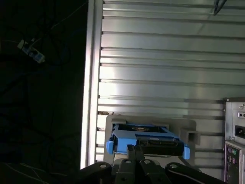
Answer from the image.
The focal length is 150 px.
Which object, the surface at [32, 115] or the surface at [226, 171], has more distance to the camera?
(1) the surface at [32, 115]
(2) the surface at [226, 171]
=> 1
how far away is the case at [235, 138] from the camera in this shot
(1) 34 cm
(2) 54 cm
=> 1
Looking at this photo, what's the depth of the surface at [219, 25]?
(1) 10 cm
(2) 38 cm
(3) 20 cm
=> 2
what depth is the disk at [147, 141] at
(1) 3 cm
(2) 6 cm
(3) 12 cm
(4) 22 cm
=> 4
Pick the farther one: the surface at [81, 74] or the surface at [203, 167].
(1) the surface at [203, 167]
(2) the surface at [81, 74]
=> 2
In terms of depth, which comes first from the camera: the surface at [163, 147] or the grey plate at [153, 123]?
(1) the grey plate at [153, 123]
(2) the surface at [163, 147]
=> 2
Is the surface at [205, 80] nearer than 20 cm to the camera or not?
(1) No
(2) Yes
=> 1
